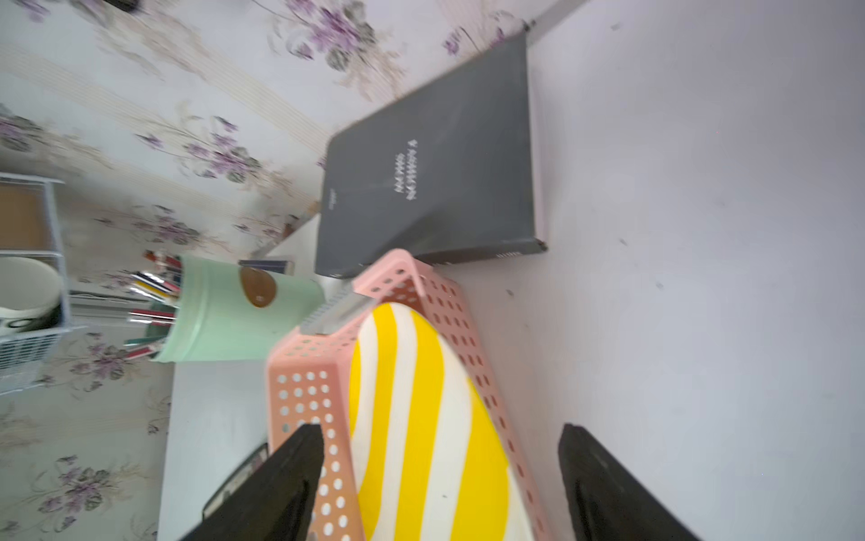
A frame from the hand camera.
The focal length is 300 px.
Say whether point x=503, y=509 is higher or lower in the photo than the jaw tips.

Lower

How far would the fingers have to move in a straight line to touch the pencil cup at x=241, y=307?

Around 31.4 cm

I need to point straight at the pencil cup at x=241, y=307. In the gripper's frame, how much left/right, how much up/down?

Left 21.2 cm, then down 9.3 cm

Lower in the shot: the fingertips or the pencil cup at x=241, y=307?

The fingertips

